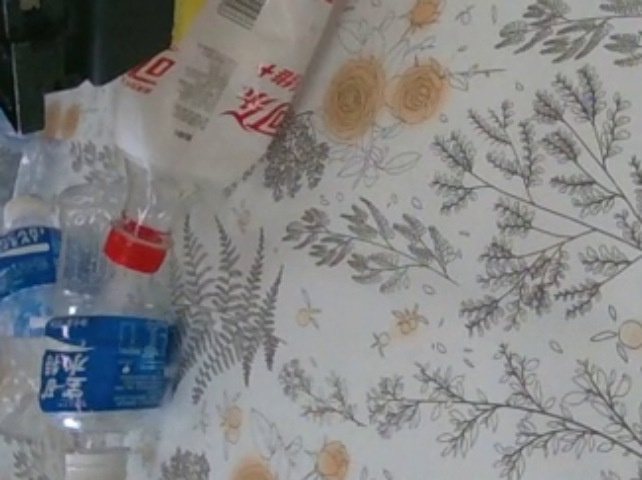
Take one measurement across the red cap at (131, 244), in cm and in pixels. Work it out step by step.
True size: about 2.8 cm
Edges: (109, 236), (165, 258)
Size in the image = sqrt((165 - 109)^2 + (258 - 236)^2) = 60 px
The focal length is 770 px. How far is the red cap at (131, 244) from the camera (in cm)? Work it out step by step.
Depth = focal length * true size / size in the image = 770 * 2.8 / 60 = 35.9 cm
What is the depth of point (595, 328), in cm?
25.4
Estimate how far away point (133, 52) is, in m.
0.31
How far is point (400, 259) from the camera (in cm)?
32.1
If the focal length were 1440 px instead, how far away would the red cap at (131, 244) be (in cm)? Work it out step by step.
Depth = focal length * true size / size in the image = 1440 * 2.8 / 60 = 67.2 cm
